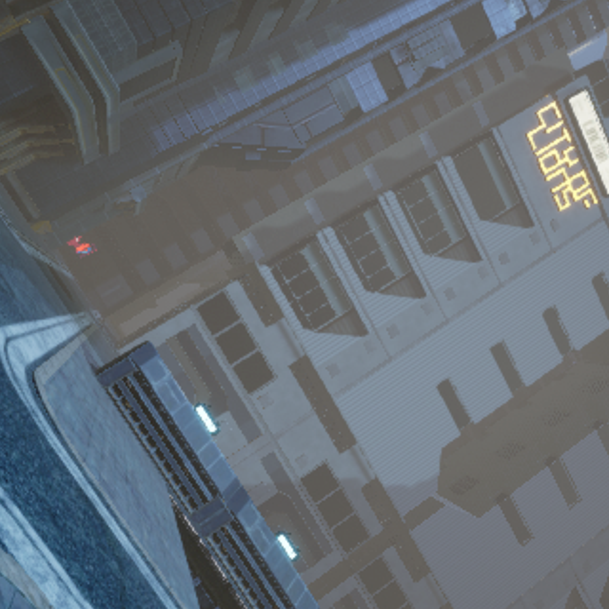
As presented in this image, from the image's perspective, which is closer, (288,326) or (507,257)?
(288,326)

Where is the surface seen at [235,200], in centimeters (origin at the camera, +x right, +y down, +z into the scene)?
(-693, -1007, 6203)

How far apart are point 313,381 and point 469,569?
2193cm

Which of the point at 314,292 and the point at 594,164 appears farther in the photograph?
the point at 594,164

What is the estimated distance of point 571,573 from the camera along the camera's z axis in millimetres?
55109

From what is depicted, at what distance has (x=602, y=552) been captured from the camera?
56144 mm

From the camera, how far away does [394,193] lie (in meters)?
52.6

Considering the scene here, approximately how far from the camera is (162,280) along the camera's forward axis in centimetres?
5864

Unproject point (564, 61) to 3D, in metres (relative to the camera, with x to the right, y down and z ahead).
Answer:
(23.91, -21.99, 58.35)

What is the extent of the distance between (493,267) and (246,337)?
22.3 metres

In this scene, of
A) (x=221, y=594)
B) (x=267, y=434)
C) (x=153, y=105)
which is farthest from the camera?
(x=267, y=434)

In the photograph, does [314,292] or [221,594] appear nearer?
[221,594]

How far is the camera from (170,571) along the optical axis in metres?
10.4

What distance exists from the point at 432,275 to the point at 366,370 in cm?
975

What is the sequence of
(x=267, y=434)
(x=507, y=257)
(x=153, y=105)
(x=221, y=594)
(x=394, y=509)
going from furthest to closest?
(x=507, y=257) > (x=394, y=509) > (x=267, y=434) > (x=153, y=105) > (x=221, y=594)

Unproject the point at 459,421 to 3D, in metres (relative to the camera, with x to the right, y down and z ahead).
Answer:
(13.45, 10.32, 52.10)

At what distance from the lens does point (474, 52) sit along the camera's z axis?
163 feet

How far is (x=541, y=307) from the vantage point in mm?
54150

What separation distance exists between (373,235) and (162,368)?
32792mm

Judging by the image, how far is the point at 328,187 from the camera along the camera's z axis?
51.6 m

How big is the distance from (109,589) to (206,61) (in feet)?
110

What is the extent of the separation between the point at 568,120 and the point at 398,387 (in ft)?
91.2

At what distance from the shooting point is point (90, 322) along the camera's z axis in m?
34.2
